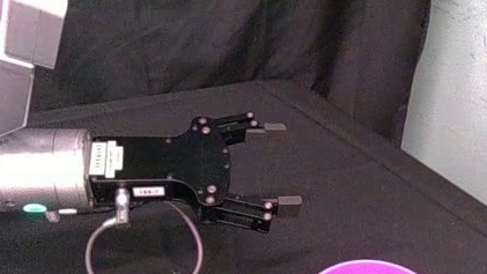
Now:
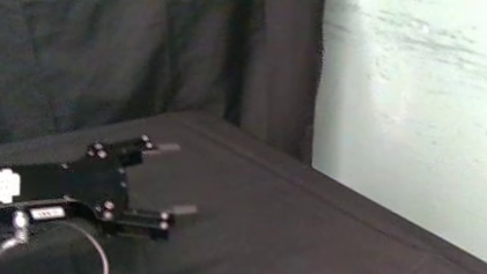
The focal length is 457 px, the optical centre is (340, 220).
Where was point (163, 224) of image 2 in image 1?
[266, 215]
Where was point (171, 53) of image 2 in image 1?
[268, 18]
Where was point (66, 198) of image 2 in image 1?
[169, 177]
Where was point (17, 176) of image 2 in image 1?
[121, 148]
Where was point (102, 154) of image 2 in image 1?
[206, 130]
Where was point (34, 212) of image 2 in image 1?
[135, 189]
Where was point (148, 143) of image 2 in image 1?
[253, 121]
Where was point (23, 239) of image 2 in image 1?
[123, 219]
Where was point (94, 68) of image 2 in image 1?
[190, 30]
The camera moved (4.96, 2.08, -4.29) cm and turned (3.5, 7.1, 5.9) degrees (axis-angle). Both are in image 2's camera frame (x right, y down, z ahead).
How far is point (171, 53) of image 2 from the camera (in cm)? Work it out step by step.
Same point in image 1: (268, 18)
Lens distortion: small
Without the rotation = (268, 18) rotated by (-3.5, -7.1, -5.9) degrees = (192, 56)
Parallax in x = 192 - 171 = 21 px
Pixels from centre = 192 - 340 = -148 px
Depth = (focal length · move right - pixels from centre · move ahead) / parallax = (457 · 4.96 - (-148) · (-4.29)) / 21 = (2266.72 - 634.92) / 21 = 1631.8 / 21 = 77.7 cm
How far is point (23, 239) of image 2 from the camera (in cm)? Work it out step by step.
Same point in image 1: (123, 219)
Lens distortion: small
Without the rotation = (123, 219) rotated by (-3.5, -7.1, -5.9) degrees = (51, 275)
Parallax in y = 275 - 239 = 36 px
Pixels from centre = 275 - 220 = 55 px
Depth = (focal length · move down - pixels from centre · move ahead) / parallax = (457 · 2.08 - 55 · (-4.29)) / 36 = (950.56 - (-235.95)) / 36 = 1186.51 / 36 = 33.0 cm
